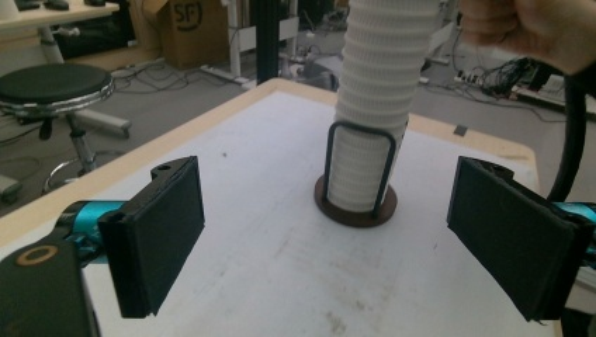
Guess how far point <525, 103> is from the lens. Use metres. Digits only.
2.44
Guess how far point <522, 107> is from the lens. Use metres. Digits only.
2.37
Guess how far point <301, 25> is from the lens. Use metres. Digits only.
3.76
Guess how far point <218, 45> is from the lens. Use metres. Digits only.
2.53
